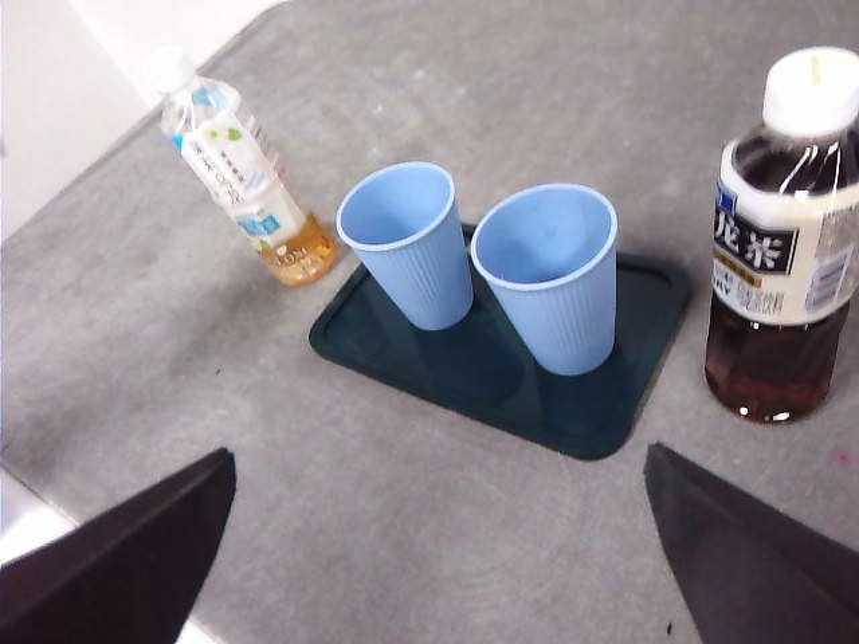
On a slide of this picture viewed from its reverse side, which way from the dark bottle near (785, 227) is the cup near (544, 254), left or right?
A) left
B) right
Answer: B)
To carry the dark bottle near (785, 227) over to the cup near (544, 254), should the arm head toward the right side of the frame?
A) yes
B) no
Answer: B)
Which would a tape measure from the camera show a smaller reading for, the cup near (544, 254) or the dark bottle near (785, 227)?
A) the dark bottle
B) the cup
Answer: A)
